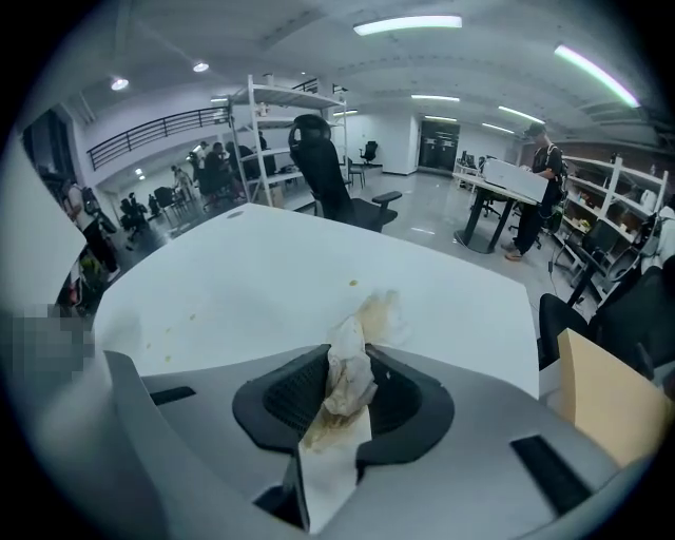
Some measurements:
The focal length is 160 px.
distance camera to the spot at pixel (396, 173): 5291 mm
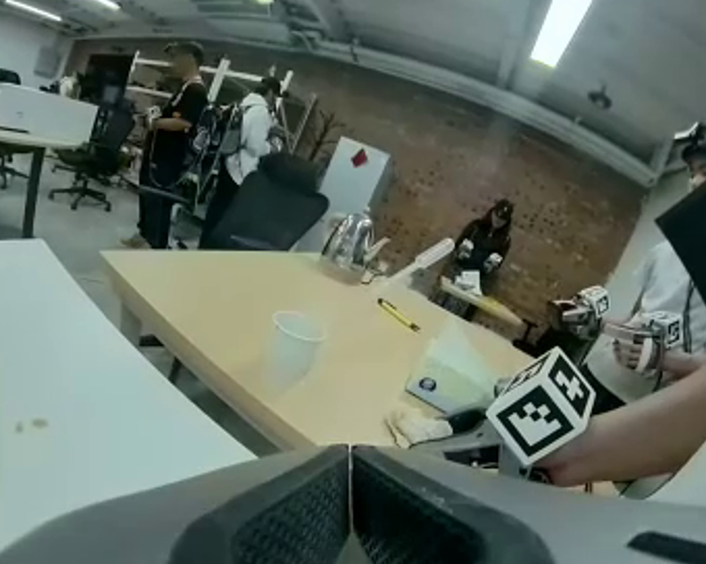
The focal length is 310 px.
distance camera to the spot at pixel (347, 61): 3227 mm
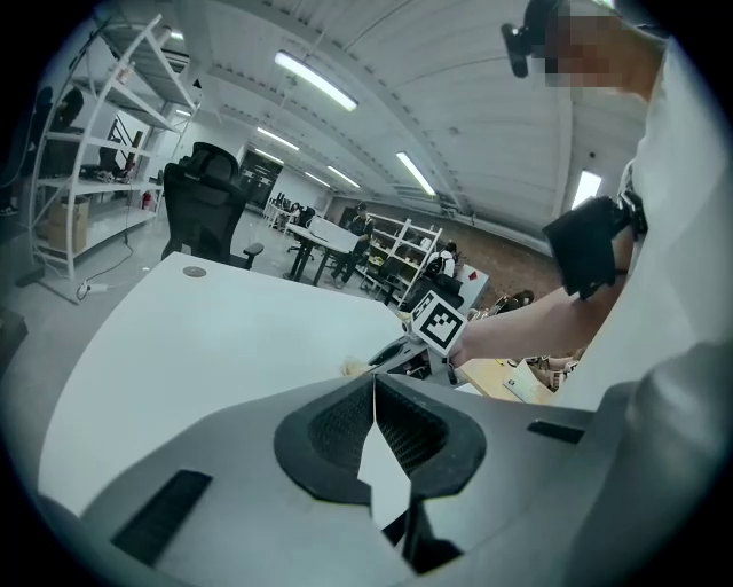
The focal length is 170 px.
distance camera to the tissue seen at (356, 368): 293 mm
